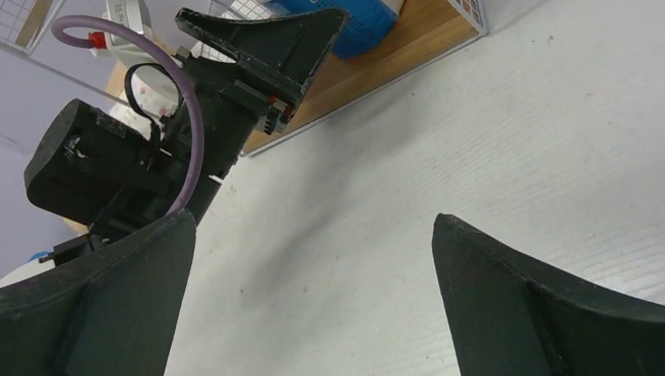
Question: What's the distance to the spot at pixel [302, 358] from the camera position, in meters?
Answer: It's roughly 0.366 meters from the lens.

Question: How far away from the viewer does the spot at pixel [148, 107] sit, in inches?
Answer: Around 22.4 inches.

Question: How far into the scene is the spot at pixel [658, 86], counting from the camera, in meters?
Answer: About 0.242 meters.

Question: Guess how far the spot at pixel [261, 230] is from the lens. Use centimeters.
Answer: Approximately 45.7 centimeters.

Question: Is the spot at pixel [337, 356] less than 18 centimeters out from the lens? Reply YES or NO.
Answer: NO

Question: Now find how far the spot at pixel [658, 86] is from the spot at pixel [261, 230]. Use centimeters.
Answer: I'd say 34.6 centimeters.

